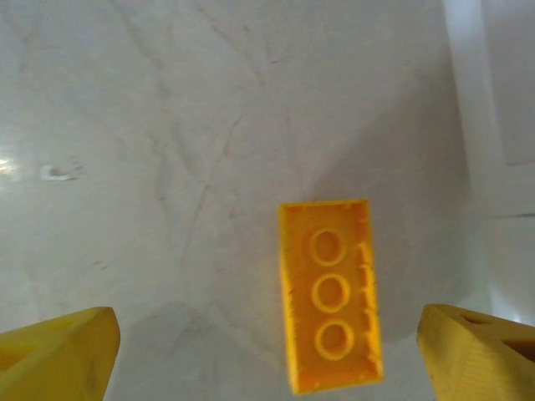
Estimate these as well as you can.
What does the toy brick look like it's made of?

It looks like it's made of plastic.

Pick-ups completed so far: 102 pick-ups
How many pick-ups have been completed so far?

So far, 102 pick-ups have been completed.

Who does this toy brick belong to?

I can't tell from the photo.

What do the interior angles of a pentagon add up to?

The interior angles of a pentagon add up to 540 degrees.

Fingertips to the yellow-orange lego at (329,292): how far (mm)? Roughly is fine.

30

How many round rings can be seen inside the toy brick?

There are three round rings inside the brick.

